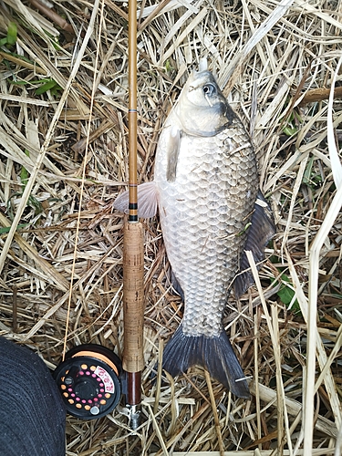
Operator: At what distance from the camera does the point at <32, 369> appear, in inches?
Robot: Depth: 22.7 in.
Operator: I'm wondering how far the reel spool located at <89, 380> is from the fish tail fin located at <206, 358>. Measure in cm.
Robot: About 13.0 cm.
